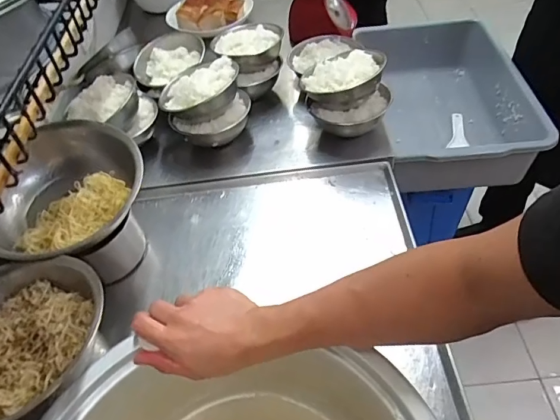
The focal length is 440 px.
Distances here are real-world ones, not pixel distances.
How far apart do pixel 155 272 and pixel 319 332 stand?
1.356ft

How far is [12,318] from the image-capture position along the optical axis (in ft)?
1.914

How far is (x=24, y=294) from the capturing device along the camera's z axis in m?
0.603

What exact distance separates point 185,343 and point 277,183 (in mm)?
454

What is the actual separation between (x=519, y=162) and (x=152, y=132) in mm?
891

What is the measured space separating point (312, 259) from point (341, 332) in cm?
34.1

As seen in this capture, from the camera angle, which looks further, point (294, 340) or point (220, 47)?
point (220, 47)

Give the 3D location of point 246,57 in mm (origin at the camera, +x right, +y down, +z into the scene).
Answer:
(-72, -330, 941)

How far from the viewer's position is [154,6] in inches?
55.48

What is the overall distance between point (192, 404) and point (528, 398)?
119.8 cm

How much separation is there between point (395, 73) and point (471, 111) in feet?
0.858

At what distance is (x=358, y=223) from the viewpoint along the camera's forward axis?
797mm

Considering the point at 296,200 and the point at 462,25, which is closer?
the point at 296,200

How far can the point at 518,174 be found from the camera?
1.113 m

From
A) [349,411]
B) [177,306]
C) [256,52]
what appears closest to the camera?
[177,306]

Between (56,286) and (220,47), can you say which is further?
(220,47)

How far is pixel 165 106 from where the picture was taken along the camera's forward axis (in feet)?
2.945

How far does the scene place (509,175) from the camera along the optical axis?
3.669ft

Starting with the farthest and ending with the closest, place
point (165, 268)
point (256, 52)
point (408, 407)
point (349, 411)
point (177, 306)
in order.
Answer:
point (256, 52), point (165, 268), point (349, 411), point (177, 306), point (408, 407)

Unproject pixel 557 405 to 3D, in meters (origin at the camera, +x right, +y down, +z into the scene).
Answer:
(0.860, 0.604, 1.352)

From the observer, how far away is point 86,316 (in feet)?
1.866

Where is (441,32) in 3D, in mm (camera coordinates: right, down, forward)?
(504, -554, 1345)

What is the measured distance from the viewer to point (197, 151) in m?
0.981
